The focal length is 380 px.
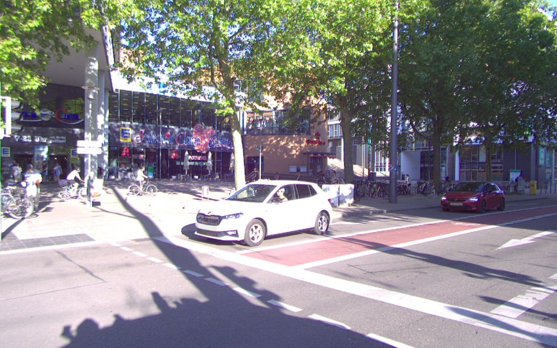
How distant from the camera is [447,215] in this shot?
626 inches

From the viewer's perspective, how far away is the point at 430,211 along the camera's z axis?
57.4 ft

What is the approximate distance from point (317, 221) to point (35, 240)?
22.8 feet

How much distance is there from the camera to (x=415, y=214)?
52.8ft

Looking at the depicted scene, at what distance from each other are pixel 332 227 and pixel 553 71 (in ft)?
111

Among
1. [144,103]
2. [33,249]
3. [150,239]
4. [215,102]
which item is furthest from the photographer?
[144,103]

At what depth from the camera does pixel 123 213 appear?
13730 mm

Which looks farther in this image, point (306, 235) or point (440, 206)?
point (440, 206)

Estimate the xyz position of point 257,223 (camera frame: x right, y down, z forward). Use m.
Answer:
(-0.49, 1.09, 8.76)

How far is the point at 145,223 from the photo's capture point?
1113cm

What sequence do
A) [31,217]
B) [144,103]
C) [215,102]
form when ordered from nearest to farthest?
[31,217] < [215,102] < [144,103]

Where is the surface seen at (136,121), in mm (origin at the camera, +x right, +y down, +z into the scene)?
(-15918, -5700, 41994)

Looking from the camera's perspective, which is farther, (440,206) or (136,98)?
(136,98)

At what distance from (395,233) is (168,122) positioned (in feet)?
125

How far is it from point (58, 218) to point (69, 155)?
2420 cm

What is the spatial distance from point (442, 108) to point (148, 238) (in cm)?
2857

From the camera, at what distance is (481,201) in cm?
1795

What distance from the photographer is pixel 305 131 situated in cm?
5145

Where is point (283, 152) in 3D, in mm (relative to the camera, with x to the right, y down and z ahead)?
(601, -2751, 50898)

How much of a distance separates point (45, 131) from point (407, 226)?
104 feet

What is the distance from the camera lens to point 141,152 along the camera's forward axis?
42.1 m

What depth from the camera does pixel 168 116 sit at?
4447 centimetres

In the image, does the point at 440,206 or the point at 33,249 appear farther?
the point at 440,206
